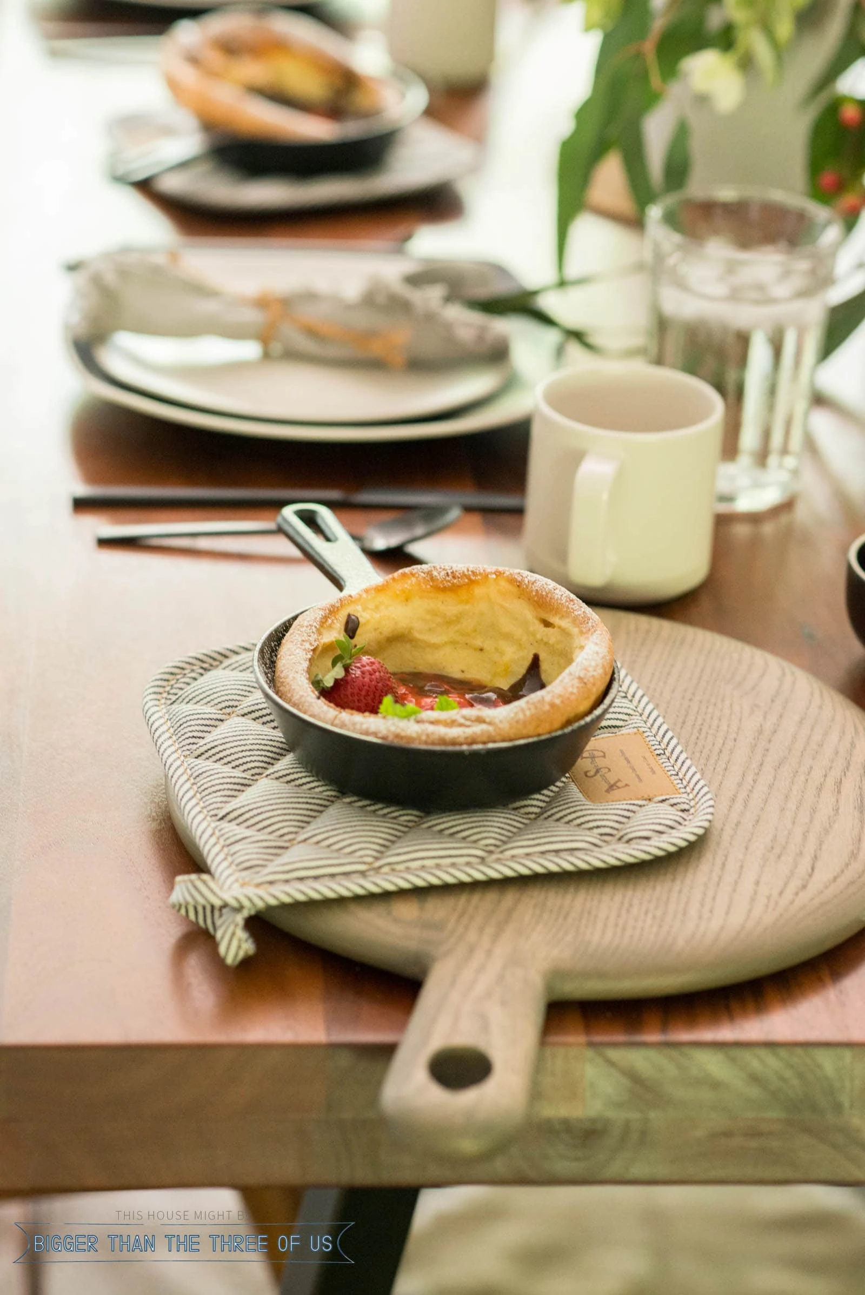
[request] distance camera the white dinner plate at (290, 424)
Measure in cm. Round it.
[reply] 113
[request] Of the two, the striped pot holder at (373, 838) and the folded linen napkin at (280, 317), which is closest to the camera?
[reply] striped pot holder
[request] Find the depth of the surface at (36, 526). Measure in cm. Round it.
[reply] 108
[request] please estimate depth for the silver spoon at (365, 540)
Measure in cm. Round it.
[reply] 104
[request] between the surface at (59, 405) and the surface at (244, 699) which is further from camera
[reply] surface at (59, 405)
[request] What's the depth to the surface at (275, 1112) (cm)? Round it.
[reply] 78
